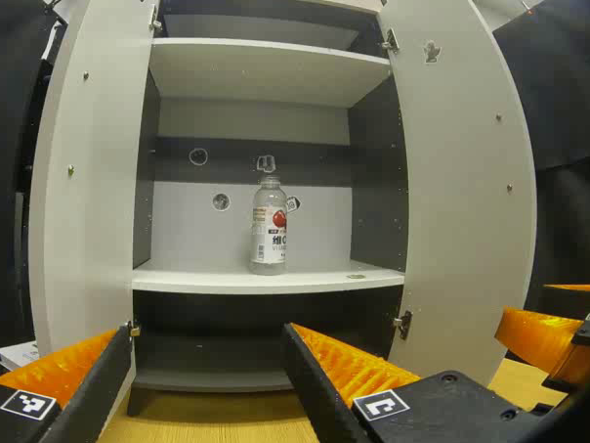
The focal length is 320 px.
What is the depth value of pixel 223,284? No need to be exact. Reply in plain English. The camera sees pixel 223,284 at a depth of 17 in.
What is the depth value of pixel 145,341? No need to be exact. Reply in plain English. The camera sees pixel 145,341 at a depth of 22 in.
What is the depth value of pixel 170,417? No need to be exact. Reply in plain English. The camera sees pixel 170,417 at a depth of 18 in.
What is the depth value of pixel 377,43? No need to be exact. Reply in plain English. The camera sees pixel 377,43 at a depth of 22 in.
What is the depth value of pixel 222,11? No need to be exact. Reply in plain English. The camera sees pixel 222,11 at a depth of 20 in.
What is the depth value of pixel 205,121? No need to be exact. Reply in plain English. The camera sees pixel 205,121 at a depth of 26 in.
